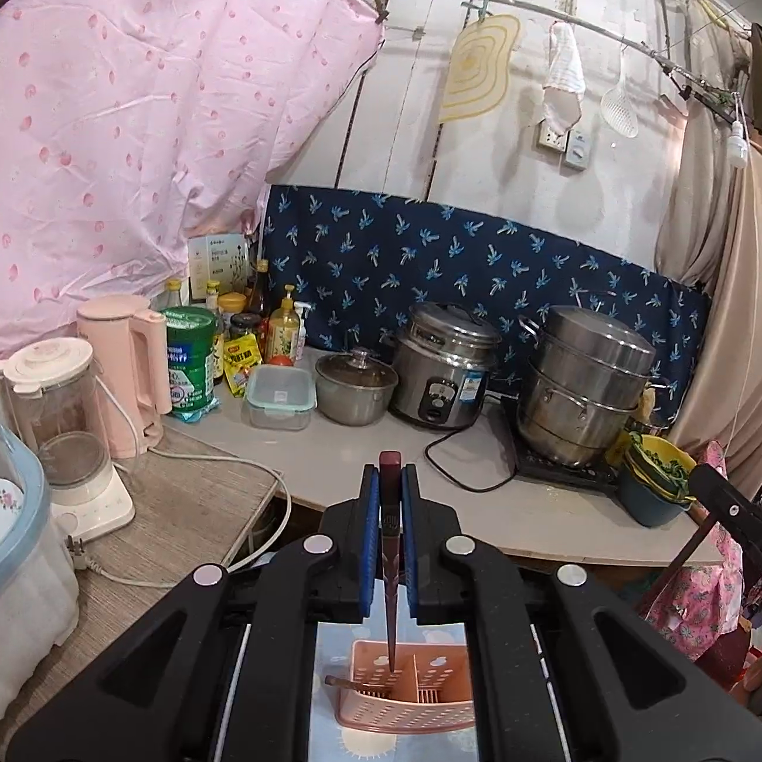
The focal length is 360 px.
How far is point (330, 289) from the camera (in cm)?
108.6
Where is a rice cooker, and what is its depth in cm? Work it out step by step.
Position in the image: (445, 356)
Opposite edges: (395, 356), (489, 375)
Apparent size = sqrt((489 - 395)^2 + (375 - 356)^2) = 96 px
Real size ≈ 22.2 cm
Distance from the camera = focal length * real size / apparent size = 360 * 22.2 / 96 = 83.2 cm
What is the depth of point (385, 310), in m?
1.07
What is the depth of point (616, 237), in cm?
95.2
